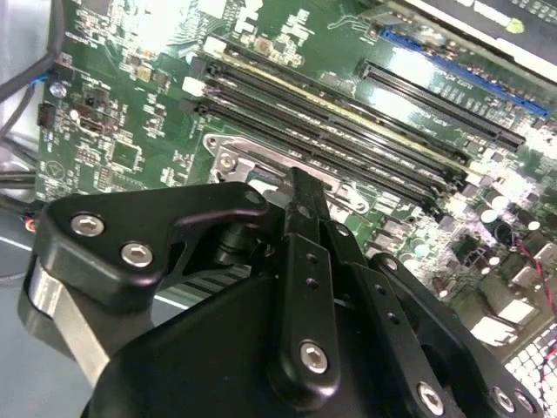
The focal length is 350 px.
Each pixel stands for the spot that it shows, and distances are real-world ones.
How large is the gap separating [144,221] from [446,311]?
0.308 ft

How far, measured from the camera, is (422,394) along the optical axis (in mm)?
67

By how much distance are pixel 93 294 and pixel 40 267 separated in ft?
0.043

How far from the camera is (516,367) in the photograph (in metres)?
0.201

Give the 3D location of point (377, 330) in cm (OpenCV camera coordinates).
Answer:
(2.4, 2.9, 8.1)

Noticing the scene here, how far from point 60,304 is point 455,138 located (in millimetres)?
190

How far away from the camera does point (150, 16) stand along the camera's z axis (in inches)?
6.70

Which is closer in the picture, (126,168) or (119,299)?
(119,299)

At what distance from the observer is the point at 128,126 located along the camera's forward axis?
19.7 centimetres

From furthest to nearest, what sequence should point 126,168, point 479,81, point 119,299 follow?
point 126,168 > point 479,81 > point 119,299

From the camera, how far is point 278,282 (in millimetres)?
88

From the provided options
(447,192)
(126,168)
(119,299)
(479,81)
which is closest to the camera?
(119,299)

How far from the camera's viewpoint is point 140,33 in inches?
6.85

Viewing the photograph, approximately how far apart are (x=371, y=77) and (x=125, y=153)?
0.475 feet

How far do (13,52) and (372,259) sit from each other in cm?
22.7

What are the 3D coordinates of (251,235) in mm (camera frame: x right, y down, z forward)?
(-8, 9, 112)

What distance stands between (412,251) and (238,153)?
4.92 inches

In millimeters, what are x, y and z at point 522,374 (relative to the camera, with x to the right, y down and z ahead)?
(141, 97, 196)

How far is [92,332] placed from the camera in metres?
0.064

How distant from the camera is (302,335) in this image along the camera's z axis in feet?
0.224

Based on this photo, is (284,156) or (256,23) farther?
(284,156)

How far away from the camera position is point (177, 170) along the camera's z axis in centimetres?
20.8

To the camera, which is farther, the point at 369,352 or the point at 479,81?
the point at 479,81
